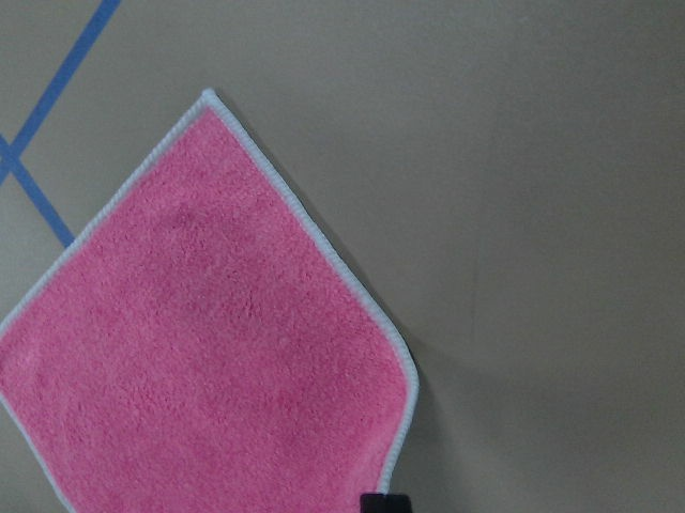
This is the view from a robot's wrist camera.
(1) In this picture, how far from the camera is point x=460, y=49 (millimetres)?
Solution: 204mm or so.
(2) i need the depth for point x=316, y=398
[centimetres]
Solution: Roughly 24.2cm.
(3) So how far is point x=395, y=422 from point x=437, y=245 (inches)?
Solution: They're about 3.3in apart.
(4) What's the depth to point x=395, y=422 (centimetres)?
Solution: 22.9cm, roughly.
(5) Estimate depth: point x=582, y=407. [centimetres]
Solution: Roughly 20.3cm from the viewpoint.
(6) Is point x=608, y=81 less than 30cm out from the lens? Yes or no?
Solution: Yes
